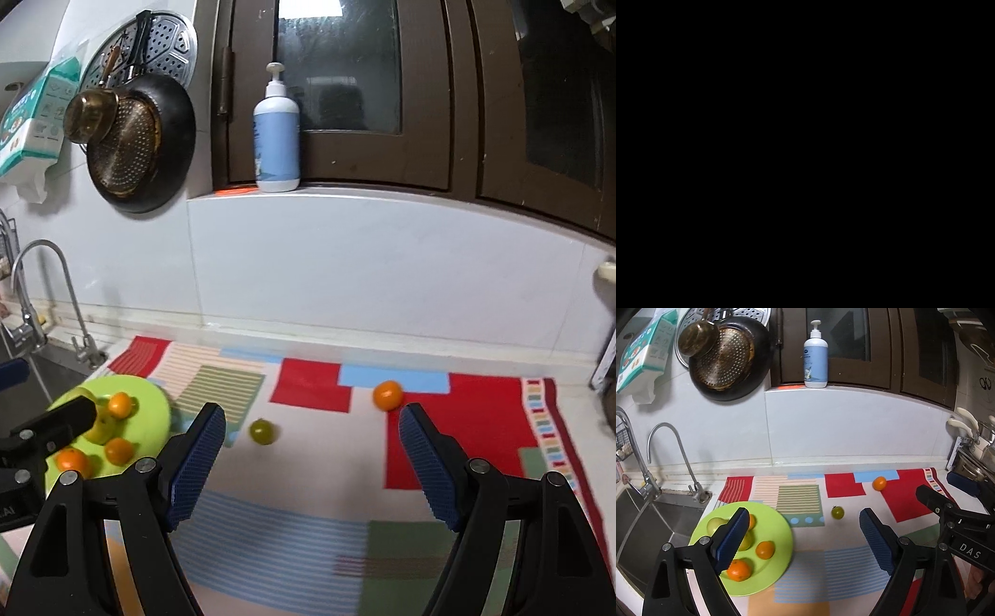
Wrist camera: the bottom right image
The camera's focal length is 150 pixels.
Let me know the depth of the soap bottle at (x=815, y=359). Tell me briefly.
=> About 306 mm from the camera.
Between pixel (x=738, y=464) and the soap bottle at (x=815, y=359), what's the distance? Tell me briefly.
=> 363 mm or so.
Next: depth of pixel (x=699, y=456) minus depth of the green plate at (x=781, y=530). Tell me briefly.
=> 140 mm, approximately.
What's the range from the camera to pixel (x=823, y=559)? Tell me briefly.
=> Pixel (x=823, y=559) sits about 233 mm away.
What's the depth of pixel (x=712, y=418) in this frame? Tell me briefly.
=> About 357 mm.
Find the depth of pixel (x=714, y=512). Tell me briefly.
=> 299 mm.
